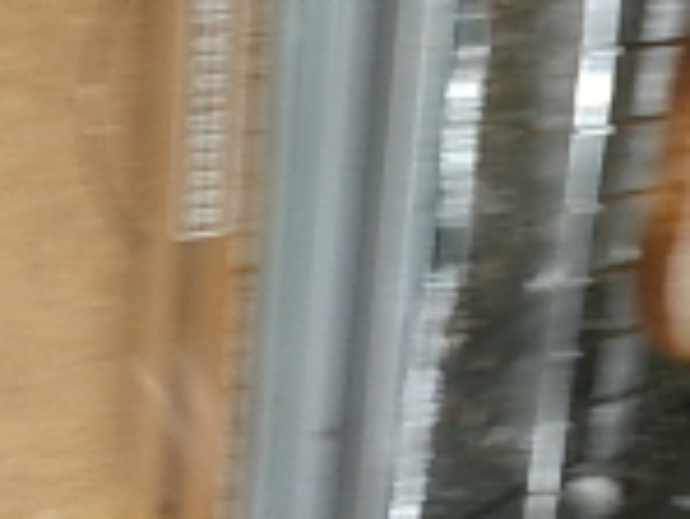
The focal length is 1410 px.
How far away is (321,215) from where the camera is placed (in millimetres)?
347

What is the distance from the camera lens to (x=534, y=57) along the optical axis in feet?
1.28

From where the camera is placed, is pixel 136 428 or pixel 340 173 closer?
pixel 340 173

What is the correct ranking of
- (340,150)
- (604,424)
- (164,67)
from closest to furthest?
(340,150), (164,67), (604,424)

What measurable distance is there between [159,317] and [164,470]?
0.146ft

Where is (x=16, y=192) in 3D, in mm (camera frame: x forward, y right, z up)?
(368, -82, 17)

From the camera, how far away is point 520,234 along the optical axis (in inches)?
16.24

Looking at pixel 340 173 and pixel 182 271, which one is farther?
pixel 182 271

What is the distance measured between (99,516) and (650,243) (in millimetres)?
189

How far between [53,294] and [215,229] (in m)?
0.07

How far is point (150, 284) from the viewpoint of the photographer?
1.327 ft

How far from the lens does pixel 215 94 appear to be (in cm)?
32.2

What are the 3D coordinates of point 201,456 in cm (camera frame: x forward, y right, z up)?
(40.4, -3.9, -5.4)

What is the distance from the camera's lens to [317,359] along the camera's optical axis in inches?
14.21

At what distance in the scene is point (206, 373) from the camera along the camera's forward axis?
396 millimetres

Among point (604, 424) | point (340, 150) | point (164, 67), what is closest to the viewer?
point (340, 150)

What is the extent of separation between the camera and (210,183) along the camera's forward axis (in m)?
0.33

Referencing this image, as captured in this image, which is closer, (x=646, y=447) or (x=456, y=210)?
(x=456, y=210)

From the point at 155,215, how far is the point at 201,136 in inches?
3.22

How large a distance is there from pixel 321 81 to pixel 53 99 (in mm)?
75

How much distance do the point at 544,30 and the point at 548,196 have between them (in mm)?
54

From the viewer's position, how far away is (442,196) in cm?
34.5

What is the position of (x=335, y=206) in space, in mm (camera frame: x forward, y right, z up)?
(347, -2, 13)
